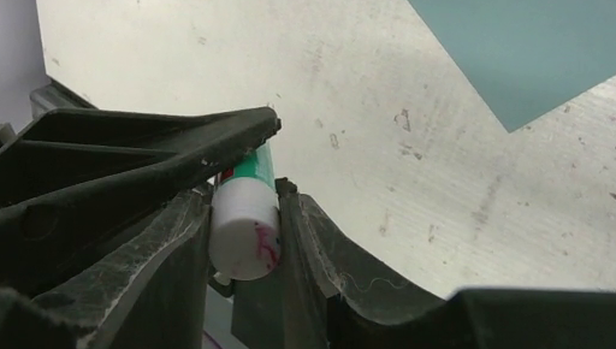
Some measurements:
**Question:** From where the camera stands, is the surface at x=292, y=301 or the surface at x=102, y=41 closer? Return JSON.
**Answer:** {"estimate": "surface at x=292, y=301"}

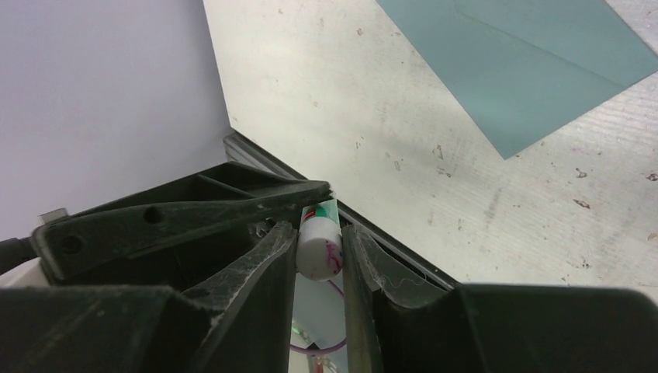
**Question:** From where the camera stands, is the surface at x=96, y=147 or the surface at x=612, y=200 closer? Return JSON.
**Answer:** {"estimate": "surface at x=612, y=200"}

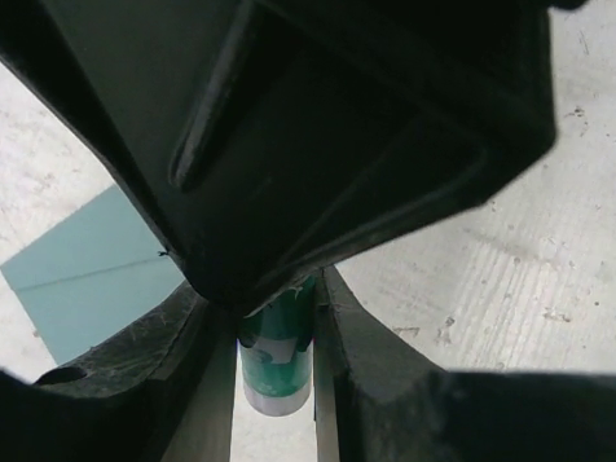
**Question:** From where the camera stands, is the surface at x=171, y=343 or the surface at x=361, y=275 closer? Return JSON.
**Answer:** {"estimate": "surface at x=171, y=343"}

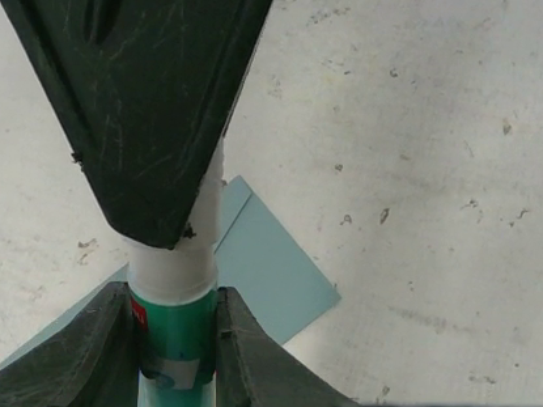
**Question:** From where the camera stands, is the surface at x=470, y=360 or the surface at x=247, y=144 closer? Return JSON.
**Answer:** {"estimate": "surface at x=470, y=360"}

